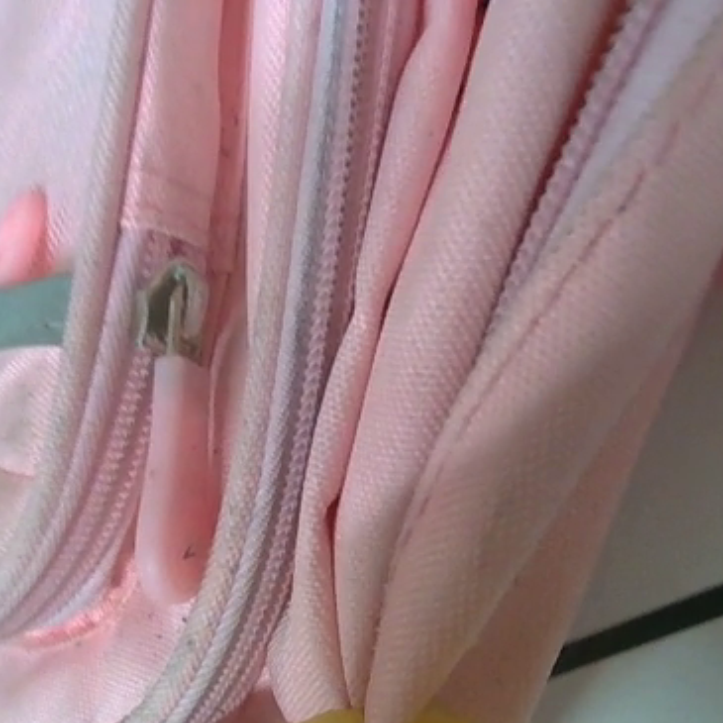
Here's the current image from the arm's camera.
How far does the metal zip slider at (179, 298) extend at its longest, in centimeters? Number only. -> 1.4
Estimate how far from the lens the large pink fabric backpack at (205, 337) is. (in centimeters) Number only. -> 12.1
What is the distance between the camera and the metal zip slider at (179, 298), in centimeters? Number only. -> 11.8
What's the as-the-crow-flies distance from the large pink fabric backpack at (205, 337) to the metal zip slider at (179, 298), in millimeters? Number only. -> 7
